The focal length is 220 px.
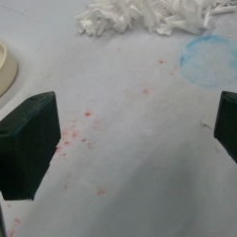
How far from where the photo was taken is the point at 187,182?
0.118m

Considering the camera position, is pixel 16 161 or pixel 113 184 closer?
pixel 16 161

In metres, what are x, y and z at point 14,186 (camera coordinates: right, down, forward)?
(-0.037, 0.024, 0.077)

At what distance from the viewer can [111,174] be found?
0.438 feet

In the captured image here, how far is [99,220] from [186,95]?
0.096m

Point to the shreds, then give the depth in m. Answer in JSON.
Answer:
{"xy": [154, 15], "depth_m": 0.188}

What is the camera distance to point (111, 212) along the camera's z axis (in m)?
0.122

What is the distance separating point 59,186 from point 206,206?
0.089 meters

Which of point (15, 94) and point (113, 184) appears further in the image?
point (15, 94)

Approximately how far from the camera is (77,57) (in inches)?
7.79

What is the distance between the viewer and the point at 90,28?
0.208 m

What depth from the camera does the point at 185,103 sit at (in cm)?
14.2

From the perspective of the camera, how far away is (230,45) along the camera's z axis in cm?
15.4

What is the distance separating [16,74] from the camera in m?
0.213

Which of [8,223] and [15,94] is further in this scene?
[15,94]

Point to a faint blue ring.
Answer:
(213, 61)

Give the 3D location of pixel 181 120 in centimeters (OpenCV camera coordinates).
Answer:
(4.1, 0.1, 13.7)

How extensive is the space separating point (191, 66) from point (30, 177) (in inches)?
5.07

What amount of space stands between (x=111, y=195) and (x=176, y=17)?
0.154 m
